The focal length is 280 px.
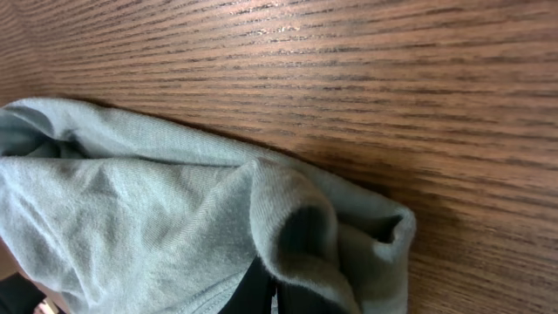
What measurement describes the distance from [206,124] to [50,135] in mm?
97

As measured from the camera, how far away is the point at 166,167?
104 millimetres

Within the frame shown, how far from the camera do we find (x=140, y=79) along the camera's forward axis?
0.108 metres

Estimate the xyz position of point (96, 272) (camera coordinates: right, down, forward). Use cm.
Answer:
(-8.8, 5.7, 13.7)

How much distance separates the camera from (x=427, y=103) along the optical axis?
60 millimetres

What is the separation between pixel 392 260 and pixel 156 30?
10.0 centimetres

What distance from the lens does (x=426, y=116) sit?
0.201 ft

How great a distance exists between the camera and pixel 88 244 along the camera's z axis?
0.133 metres

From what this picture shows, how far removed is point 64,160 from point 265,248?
0.385ft

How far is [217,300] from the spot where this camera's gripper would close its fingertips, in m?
0.030

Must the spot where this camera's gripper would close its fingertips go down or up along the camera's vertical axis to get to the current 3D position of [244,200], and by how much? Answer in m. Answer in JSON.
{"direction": "up", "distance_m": 0.022}

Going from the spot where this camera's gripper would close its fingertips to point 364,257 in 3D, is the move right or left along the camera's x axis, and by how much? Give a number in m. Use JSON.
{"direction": "right", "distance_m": 0.023}

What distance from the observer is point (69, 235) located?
135mm

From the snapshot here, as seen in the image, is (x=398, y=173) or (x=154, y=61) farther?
(x=154, y=61)

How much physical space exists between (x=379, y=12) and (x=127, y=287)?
14.7 cm

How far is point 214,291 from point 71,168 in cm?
8.6

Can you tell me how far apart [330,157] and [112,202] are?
0.098m

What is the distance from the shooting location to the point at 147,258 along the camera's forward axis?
4.49 inches

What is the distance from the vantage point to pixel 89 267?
138mm

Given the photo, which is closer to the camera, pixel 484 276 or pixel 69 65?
pixel 484 276

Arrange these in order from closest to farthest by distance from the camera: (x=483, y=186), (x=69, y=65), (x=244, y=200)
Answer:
(x=483, y=186) → (x=244, y=200) → (x=69, y=65)

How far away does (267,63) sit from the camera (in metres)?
0.077

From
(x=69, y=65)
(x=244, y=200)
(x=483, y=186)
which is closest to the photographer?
(x=483, y=186)

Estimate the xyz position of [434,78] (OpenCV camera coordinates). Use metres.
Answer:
(0.032, -0.016, 0.058)

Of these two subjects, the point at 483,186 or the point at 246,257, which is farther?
the point at 246,257

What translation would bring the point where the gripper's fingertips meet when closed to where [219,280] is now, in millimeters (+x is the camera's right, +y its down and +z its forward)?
(-20, 9, 4)

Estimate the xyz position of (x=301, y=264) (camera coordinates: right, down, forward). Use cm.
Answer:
(0.6, 2.7, 7.1)
